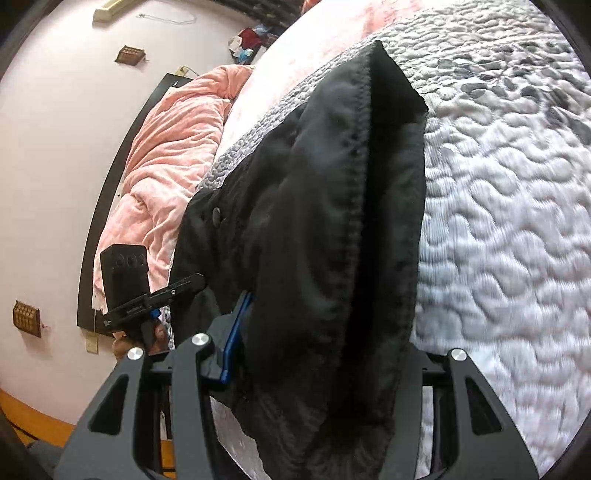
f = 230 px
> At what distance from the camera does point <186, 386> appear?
5.3 centimeters
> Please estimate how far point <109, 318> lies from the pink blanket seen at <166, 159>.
77.9 centimeters
